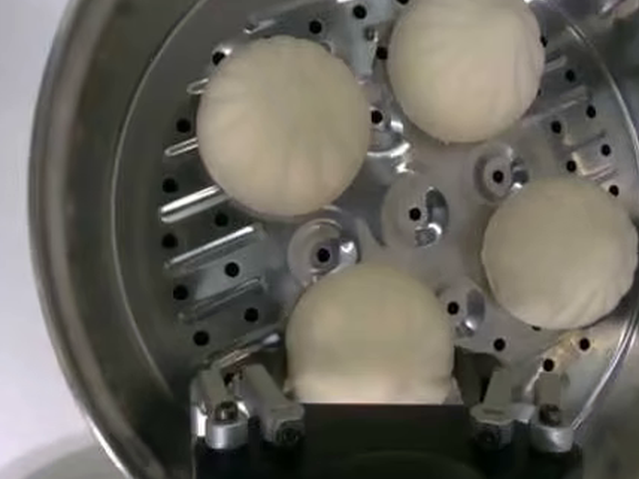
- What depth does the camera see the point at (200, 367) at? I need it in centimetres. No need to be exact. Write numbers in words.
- twenty-two centimetres
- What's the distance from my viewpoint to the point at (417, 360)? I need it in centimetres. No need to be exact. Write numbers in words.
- twenty-two centimetres
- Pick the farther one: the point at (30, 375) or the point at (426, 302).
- the point at (30, 375)
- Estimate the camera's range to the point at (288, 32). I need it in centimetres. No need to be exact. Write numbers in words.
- twenty-four centimetres
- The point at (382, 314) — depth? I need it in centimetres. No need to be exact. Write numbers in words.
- twenty-three centimetres
